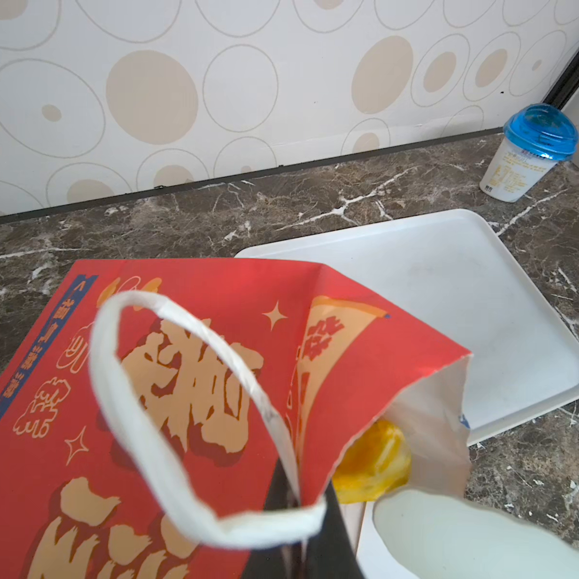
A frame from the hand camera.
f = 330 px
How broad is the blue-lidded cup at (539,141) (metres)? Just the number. 0.089
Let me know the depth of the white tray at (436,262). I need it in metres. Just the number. 0.440
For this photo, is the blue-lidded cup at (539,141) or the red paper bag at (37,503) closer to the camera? red paper bag
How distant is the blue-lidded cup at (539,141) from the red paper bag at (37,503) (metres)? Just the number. 0.607
